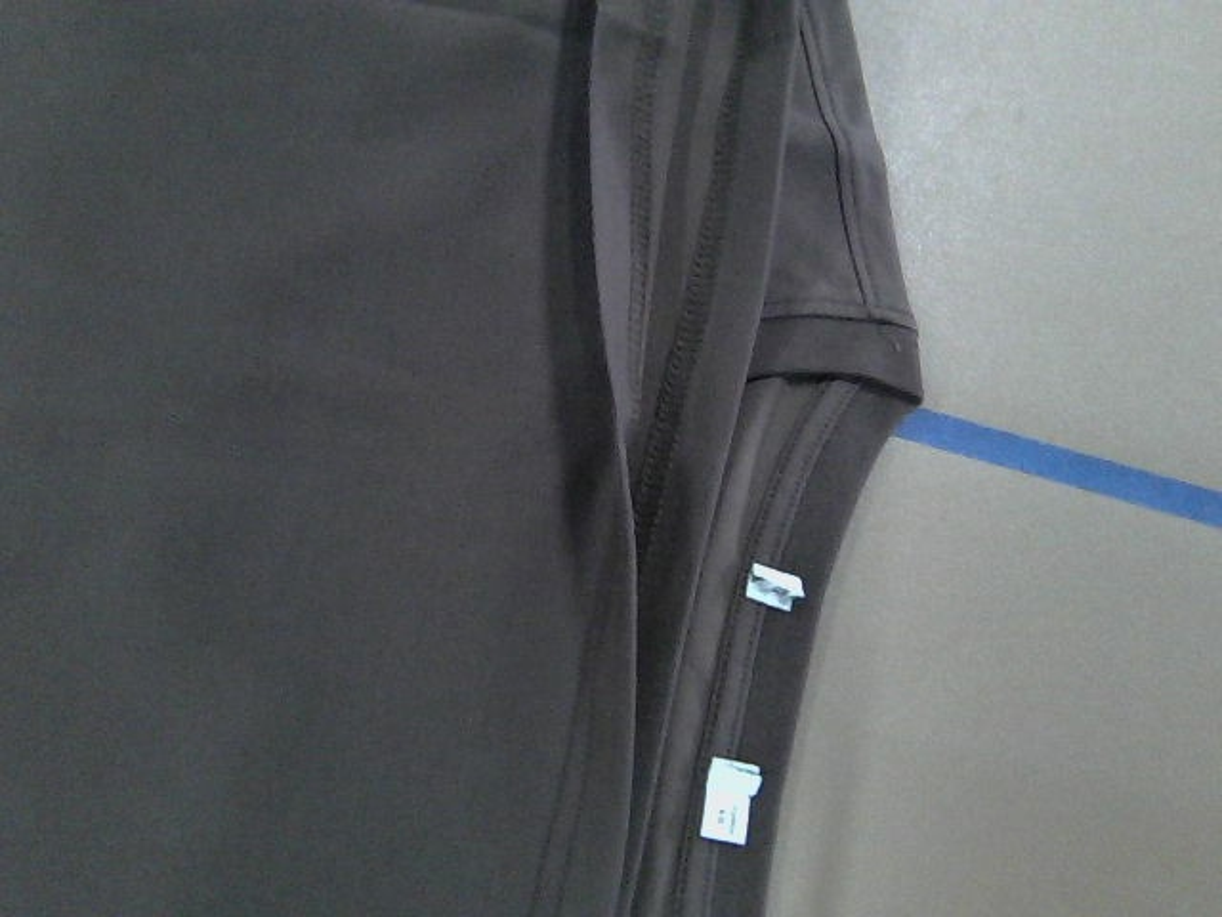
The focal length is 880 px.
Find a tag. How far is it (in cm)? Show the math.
Position in the image: (770, 587)
Endpoints: (749, 579), (802, 597)
Span in the image = √((802 − 749)² + (597 − 579)²) = 56 px
Real span ≈ 1.4 cm
Distance from the camera = focal length × real span / span in the image = 880 × 1.4 / 56 = 22.0 cm
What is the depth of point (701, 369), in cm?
23.6
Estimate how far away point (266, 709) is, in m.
0.214
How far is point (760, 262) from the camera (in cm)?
24.1
